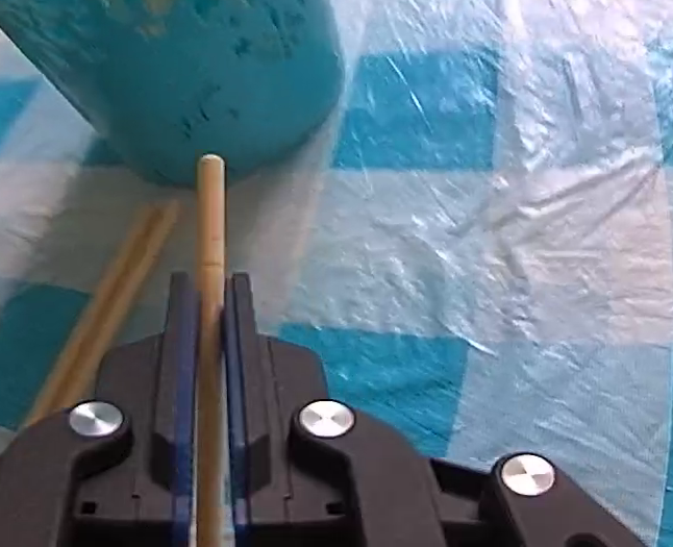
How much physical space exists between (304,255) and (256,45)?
66 mm

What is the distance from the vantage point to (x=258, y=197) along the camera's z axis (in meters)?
0.215

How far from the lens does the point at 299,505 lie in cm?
7.2

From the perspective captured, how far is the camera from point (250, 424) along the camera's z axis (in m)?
0.081

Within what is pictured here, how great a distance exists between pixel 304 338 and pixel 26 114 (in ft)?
0.636

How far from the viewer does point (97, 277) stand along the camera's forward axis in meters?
0.214

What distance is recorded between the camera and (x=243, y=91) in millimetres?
191

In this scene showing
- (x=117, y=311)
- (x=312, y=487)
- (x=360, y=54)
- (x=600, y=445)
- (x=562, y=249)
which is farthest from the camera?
(x=360, y=54)

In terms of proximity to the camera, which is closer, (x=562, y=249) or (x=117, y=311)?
(x=562, y=249)

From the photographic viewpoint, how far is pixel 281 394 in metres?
0.089

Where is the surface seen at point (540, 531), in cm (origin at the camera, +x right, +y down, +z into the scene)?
(2.3, 2.9, 6.5)

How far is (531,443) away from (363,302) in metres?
0.064

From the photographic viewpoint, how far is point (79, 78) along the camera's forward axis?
175mm

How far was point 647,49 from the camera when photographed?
200mm

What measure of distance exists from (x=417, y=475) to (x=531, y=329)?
0.335 ft

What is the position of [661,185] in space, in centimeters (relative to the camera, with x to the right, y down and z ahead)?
(9.8, -2.1, 17.4)

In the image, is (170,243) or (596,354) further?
(170,243)

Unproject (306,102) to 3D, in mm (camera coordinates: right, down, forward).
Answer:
(-10, -58, 213)

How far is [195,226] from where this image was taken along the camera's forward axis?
21.5 centimetres

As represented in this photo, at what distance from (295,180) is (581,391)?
117 millimetres

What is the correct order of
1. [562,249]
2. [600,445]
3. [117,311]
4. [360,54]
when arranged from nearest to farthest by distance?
1. [600,445]
2. [562,249]
3. [117,311]
4. [360,54]

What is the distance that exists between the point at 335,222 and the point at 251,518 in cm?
14.0

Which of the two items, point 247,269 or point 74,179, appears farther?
point 74,179
